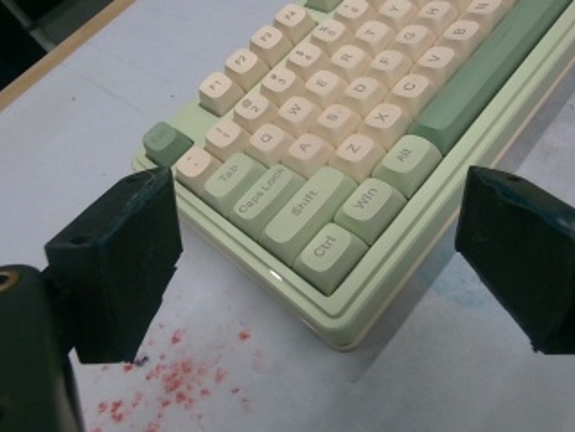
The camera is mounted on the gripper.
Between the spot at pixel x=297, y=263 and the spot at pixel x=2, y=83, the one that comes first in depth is the spot at pixel x=297, y=263.
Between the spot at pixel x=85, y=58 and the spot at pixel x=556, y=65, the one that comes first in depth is the spot at pixel x=556, y=65.
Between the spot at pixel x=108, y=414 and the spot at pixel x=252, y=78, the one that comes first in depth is the spot at pixel x=108, y=414.
